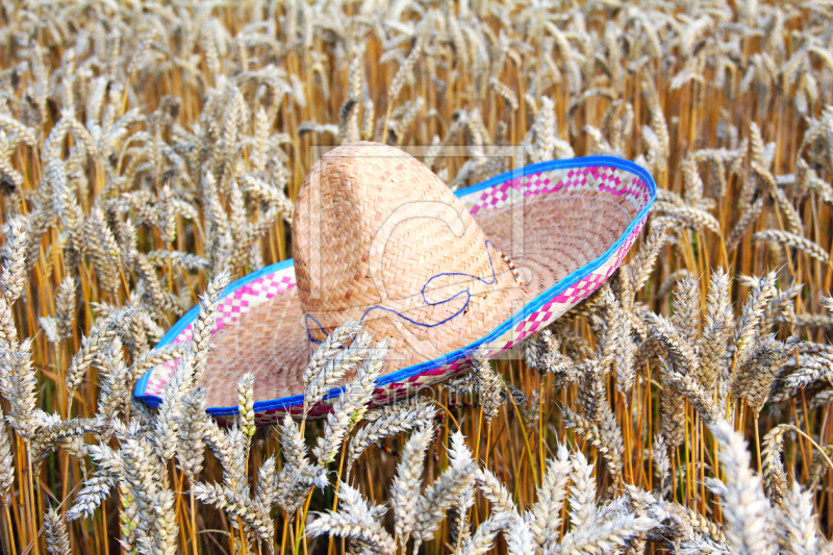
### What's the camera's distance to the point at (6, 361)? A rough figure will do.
In this image, the depth of the point at (6, 361) is roughly 66cm.

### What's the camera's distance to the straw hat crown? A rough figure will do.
In this image, the depth of the straw hat crown is roughly 77cm.

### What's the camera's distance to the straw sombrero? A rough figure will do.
In this image, the depth of the straw sombrero is roughly 77cm.

